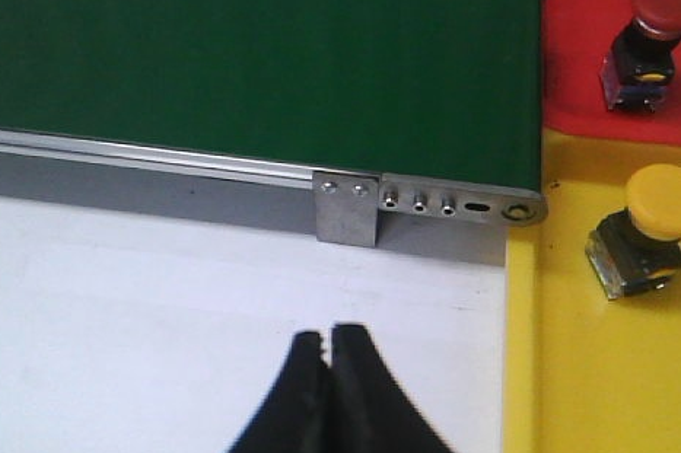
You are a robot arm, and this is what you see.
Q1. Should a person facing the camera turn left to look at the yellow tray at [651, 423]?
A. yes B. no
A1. A

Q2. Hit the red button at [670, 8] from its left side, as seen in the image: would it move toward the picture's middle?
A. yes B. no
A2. B

